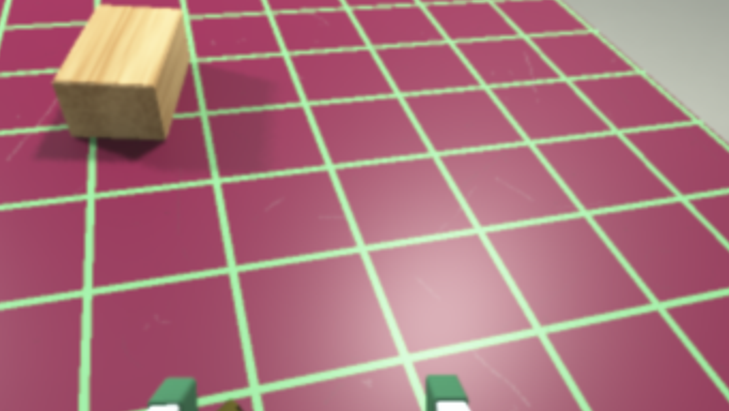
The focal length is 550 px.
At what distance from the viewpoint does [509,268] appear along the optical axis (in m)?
0.225

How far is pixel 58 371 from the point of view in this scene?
0.562ft

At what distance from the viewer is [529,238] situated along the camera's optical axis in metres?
0.239

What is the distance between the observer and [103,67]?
250 millimetres

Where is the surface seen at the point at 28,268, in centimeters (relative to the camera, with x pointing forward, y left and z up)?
(20.1, 12.8, -2.4)

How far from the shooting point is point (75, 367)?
173 mm

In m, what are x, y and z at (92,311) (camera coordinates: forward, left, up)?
(0.190, 0.098, -0.038)

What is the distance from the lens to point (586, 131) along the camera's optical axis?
0.304 meters

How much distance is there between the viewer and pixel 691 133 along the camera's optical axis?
0.312 m

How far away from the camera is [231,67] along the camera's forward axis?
0.318 meters

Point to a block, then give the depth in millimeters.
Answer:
[125,73], 248 millimeters
